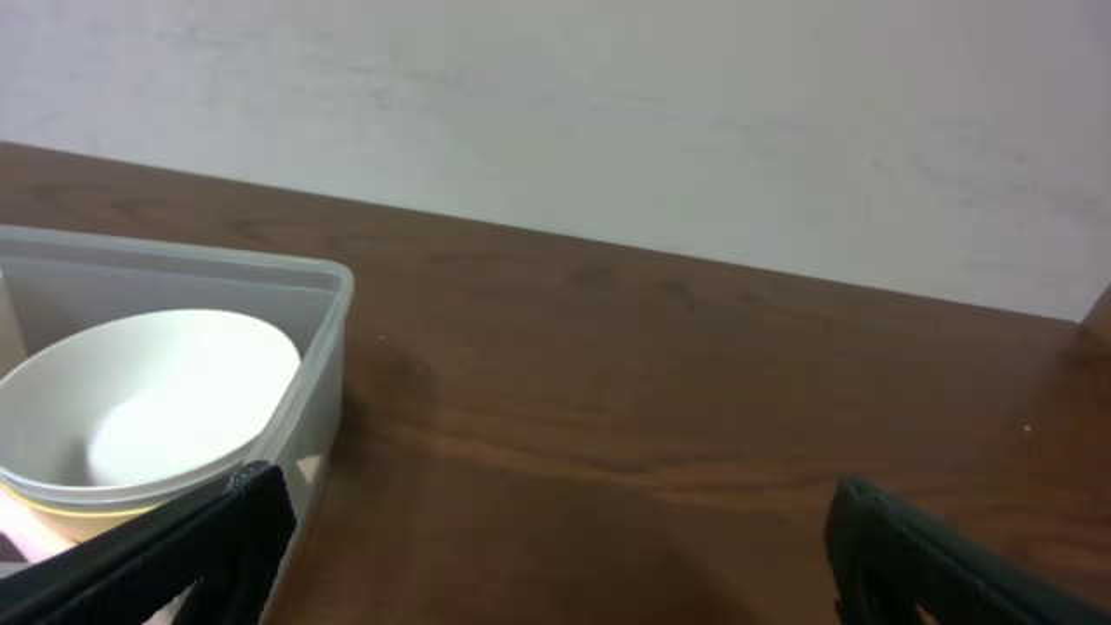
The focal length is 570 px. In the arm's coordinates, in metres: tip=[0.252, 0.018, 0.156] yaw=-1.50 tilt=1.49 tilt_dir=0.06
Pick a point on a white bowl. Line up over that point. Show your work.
White bowl: pixel (136, 407)
Spot straight below the gripper: below the image
Offset right in the image ≈ -0.182 m
Offset up in the image ≈ 0.135 m
Image right, in the arm's axes = (cos(yaw), sin(yaw)) = (cos(-1.50), sin(-1.50)) = (0.071, -0.997)
Image up, in the arm's axes = (-sin(yaw), cos(yaw)) = (0.997, 0.071)
Move = offset right × image right + offset up × image up = -0.182 × (0.071, -0.997) + 0.135 × (0.997, 0.071) = (0.122, 0.191) m
New position = tip + move = (0.252, 0.018) + (0.122, 0.191) = (0.374, 0.209) m
Length of the move = √(0.122² + 0.191²) = 0.227 m
Lined up before moving (within 0.02 m)? 0.227 ≥ 0.02, so no
